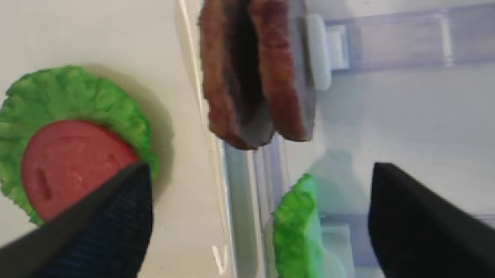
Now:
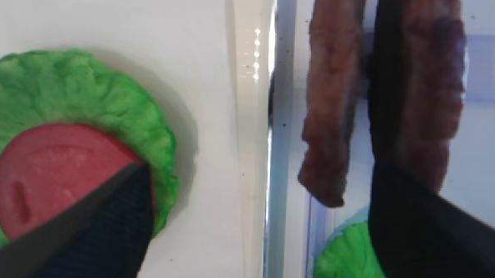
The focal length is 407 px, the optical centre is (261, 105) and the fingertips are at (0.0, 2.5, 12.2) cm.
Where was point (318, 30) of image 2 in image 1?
[201, 21]
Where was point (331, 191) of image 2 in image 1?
[230, 133]
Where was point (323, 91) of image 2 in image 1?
[207, 60]
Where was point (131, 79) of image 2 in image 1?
[112, 82]
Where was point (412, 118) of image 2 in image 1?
[264, 72]
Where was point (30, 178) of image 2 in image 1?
[48, 164]
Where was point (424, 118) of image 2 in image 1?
[270, 70]
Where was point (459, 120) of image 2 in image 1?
[292, 69]
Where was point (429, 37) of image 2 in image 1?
[262, 15]
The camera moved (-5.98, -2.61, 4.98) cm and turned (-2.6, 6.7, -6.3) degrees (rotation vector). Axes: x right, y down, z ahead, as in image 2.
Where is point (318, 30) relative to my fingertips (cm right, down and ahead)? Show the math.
Match in image 1: (201, 21)
Lens distortion: small
Without the rotation = (201, 21) rotated by (2.6, -6.7, 6.3) degrees = (162, -10)
Parallax in x = 162 − 318 = -156 px
Pixels from centre = 162 − 261 = -99 px
Depth = (focal length × move right − pixels from centre × move ahead) / parallax = (407 × (-5.98) − (-99) × 4.98) / (-156) = (-2433.86 − (-493.02)) / (-156) = -1940.84 / (-156) = 12.4 cm
Right of the camera = (x − centre x) × depth / focal length = (318 − 261) × 12.4 / 407 = 1.7 cm
Down from the camera = (y − centre y) × depth / focal length = (30 − 105) × 12.4 / 407 = -2.3 cm
From the fingertips = (right, down, depth) − fingertips = (1.7, -2.3, 12.4) − (0.0, 2.5, 12.2) = (1.7, -4.8, 0.2) cm
Between the fingers? no
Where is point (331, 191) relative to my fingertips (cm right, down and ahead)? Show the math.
Match in image 1: (230, 133)
Lens distortion: small
Without the rotation = (230, 133) rotated by (2.6, -6.7, 6.3) degrees = (180, 109)
Parallax in x = 180 − 331 = -151 px
Pixels from centre = 180 − 261 = -81 px
Depth = (focal length × move right − pixels from centre × move ahead) / parallax = (407 × (-5.98) − (-81) × 4.98) / (-151) = (-2433.86 − (-403.38)) / (-151) = -2030.48 / (-151) = 13.4 cm
Right of the camera = (x − centre x) × depth / focal length = (331 − 261) × 13.4 / 407 = 2.3 cm
Down from the camera = (y − centre y) × depth / focal length = (191 − 105) × 13.4 / 407 = 2.8 cm
From the fingertips = (right, down, depth) − fingertips = (2.3, 2.8, 13.4) − (0.0, 2.5, 12.2) = (2.3, 0.3, 1.2) cm
Between the fingers? maybe
